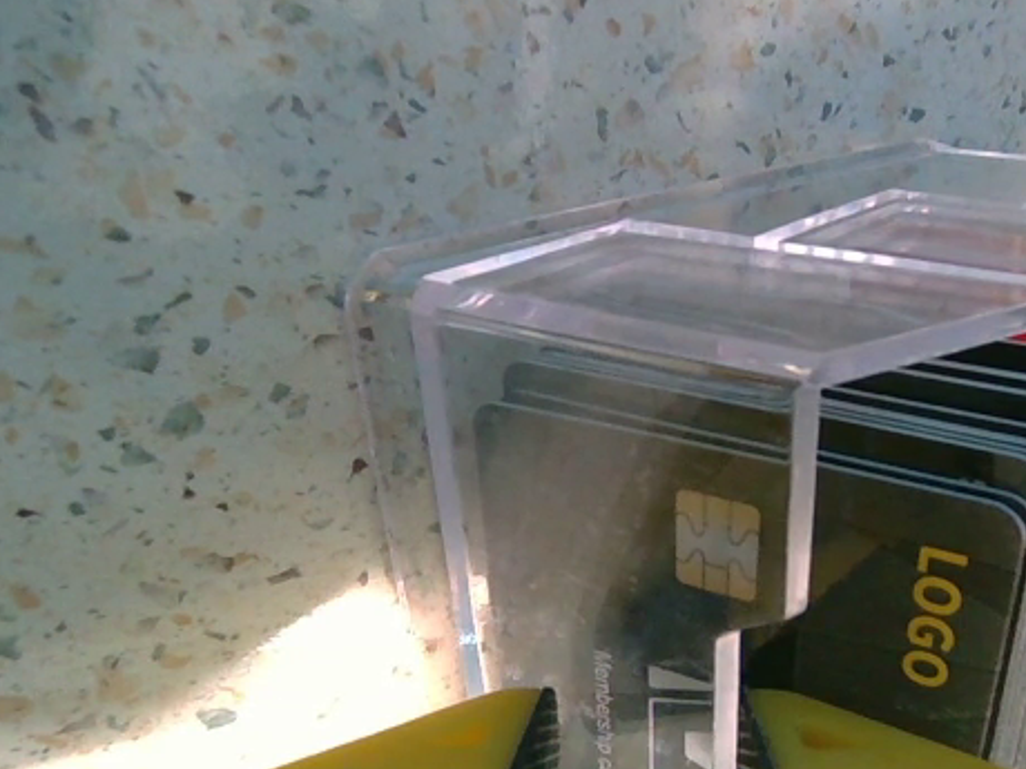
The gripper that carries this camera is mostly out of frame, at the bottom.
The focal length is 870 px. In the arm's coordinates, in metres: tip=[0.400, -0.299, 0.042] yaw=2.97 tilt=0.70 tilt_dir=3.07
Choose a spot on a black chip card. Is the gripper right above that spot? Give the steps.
Black chip card: at (920, 594)
Going straight down, the gripper lands at: (640, 732)
Offset right in the image ≈ 0.013 m
Offset up in the image ≈ 0.025 m
Image right, in the arm's axes = (cos(yaw), sin(yaw)) = (cos(2.97), sin(2.97)) = (-0.985, 0.171)
Image up, in the arm's axes = (-sin(yaw), cos(yaw)) = (-0.171, -0.985)
Move = offset right × image right + offset up × image up = 0.013 × (-0.985, 0.171) + 0.025 × (-0.171, -0.985) = (-0.017, -0.022) m
New position = tip + move = (0.400, -0.299) + (-0.017, -0.022) = (0.383, -0.321) m
Length of the move = √((-0.017)² + (-0.022)²) = 0.028 m
Lined up (within 0.02 m)? 0.028 ≥ 0.02, so no
